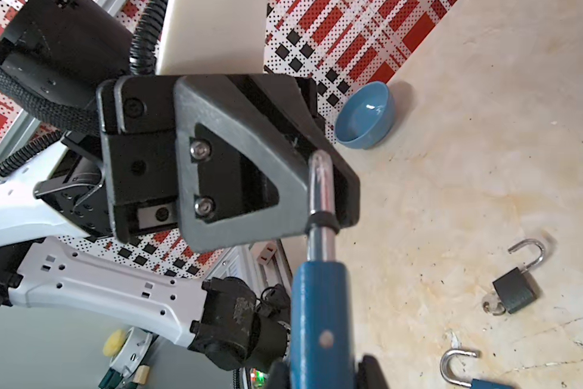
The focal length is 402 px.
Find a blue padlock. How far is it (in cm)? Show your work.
Pixel: (322, 353)
Edge pixels: (291, 310), (349, 307)
Span in pixels = sqrt((349 - 291)**2 + (310 - 307)**2) = 58 px
True span ~ 1.2 cm
Depth = focal length * true span / span in pixels = 402 * 1.2 / 58 = 8.3 cm
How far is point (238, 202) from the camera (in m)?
0.164
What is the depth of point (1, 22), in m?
0.581
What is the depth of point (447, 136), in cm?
55.4
